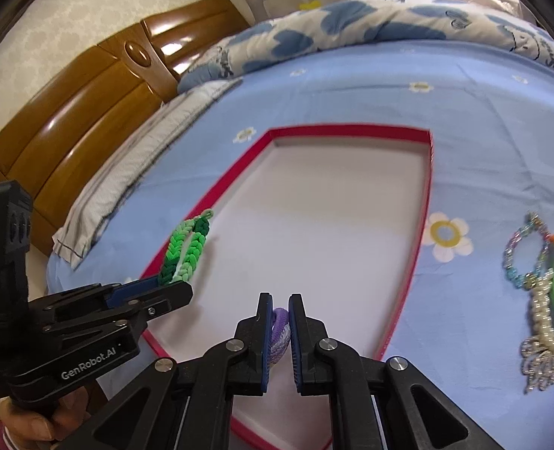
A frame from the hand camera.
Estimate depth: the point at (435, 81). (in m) 0.276 m.
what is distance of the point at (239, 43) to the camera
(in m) 0.689 m.
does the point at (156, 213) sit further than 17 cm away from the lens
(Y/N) Y.
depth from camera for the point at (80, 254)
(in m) 0.365 m.
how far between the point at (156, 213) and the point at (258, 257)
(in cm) 22.5 cm.
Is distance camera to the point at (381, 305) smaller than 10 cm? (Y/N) N.
